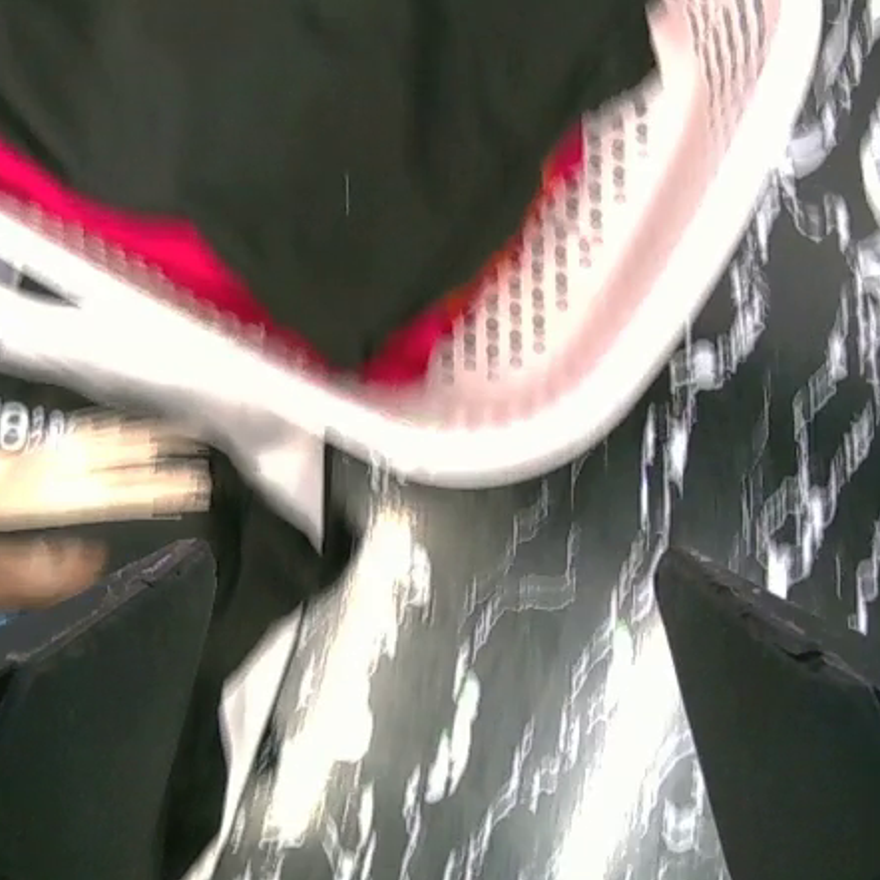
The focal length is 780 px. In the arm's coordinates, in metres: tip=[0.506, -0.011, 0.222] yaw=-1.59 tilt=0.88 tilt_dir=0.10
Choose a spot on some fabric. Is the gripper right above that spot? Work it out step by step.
Fabric: pixel (353, 138)
Spot straight below the gripper: (501, 513)
Error right in the picture ~ -0.048 m
Error up in the picture ~ 0.133 m
Picture right, in the arm's axes = (cos(yaw), sin(yaw)) = (cos(-1.59), sin(-1.59)) = (-0.019, -1.000)
Picture up, in the arm's axes = (-sin(yaw), cos(yaw)) = (1.000, -0.019)
Move = error right * picture right + error up * picture up = -0.048 * (-0.019, -1.000) + 0.133 * (1.000, -0.019) = (0.134, 0.045) m
Goal = tip + move = (0.506, -0.011) + (0.134, 0.045) = (0.640, 0.034) m
Distance to move = sqrt(0.134**2 + 0.045**2) = 0.141 m
Lined up (within 0.02 m)? 0.141 >= 0.02, so no
